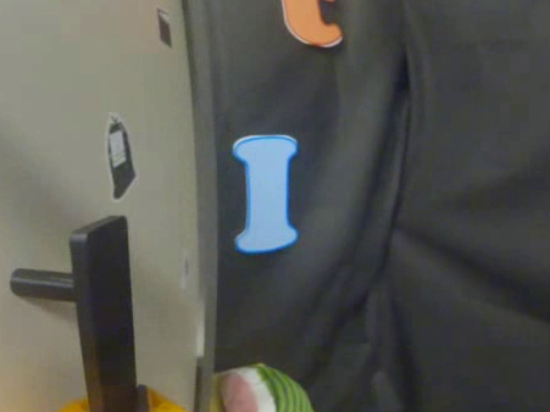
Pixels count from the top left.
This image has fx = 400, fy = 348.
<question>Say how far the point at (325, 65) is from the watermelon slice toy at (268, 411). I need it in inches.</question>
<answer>Around 35.6 in.</answer>
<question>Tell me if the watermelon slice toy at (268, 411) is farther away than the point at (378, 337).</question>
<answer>No</answer>
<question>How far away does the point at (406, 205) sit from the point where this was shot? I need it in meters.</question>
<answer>1.086 m.</answer>
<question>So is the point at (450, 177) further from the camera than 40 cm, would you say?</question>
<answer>Yes</answer>
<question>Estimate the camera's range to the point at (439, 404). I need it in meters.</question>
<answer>0.909 m.</answer>
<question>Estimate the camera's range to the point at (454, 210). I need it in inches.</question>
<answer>37.9 in from the camera.</answer>
